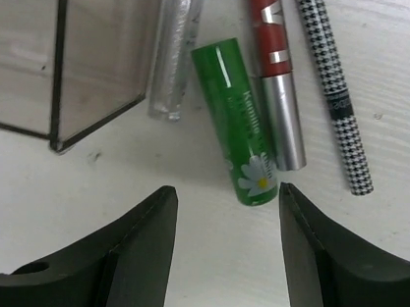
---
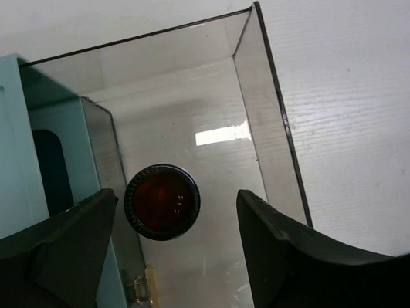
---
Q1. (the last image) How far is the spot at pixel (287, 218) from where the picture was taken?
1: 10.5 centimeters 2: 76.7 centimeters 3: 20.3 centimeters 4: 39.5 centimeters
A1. 1

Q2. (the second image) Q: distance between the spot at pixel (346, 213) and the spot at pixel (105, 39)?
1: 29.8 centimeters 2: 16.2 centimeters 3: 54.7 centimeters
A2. 1

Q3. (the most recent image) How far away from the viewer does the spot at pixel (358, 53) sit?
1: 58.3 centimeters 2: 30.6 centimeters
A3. 2

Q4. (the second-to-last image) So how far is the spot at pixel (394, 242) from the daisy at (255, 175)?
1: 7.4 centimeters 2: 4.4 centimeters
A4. 1

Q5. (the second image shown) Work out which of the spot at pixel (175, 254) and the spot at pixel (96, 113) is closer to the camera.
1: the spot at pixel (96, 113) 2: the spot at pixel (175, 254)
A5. 1

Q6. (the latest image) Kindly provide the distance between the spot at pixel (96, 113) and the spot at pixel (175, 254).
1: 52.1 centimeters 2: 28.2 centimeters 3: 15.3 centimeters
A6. 3

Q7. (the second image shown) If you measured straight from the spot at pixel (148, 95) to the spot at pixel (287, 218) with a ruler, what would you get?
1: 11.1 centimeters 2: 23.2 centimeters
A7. 2

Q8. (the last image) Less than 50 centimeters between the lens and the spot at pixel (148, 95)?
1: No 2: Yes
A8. 2

